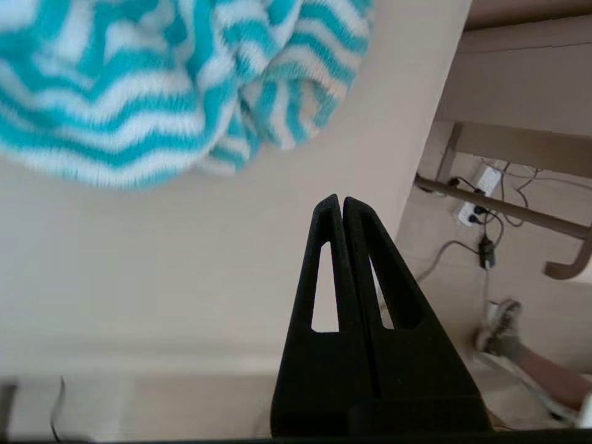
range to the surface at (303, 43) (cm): 22.0
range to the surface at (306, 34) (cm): 22.1
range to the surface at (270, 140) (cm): 24.2
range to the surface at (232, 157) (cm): 23.0
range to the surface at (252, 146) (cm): 23.7
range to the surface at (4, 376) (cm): 22.8
